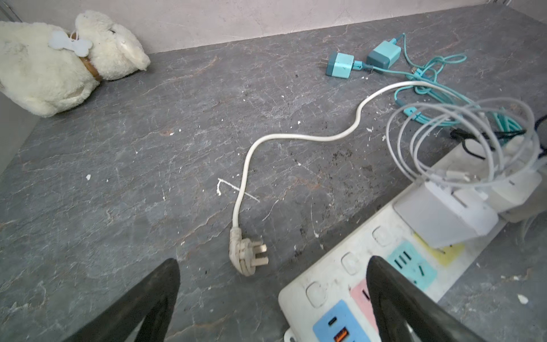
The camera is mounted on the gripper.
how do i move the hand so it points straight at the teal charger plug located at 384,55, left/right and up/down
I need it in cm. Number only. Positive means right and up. 21.5, 9.3
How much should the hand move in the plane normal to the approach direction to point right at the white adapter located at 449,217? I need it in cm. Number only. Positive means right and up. 14.4, -2.0
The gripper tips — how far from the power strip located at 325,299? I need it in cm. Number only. 10.4
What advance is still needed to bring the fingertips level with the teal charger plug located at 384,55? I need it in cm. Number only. 34.3
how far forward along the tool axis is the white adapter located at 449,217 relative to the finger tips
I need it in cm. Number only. 5.6
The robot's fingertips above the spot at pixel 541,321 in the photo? yes
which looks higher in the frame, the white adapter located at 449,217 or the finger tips the white adapter located at 449,217
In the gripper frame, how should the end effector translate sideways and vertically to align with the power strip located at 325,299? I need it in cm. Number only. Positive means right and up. 4.6, -8.6
